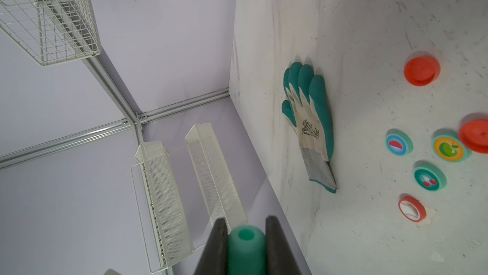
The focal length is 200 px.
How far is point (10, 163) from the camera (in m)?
0.661
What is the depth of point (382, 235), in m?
0.304
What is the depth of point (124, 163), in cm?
72.9
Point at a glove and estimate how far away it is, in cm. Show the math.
Position in the image: (303, 107)
Edge pixels: (296, 62), (318, 183)
Apparent size = √((318 − 296)² + (183 − 62)²) = 123 px
Actual size ≈ 22.7 cm
Depth = focal length × actual size / apparent size = 200 × 22.7 / 123 = 36.9 cm
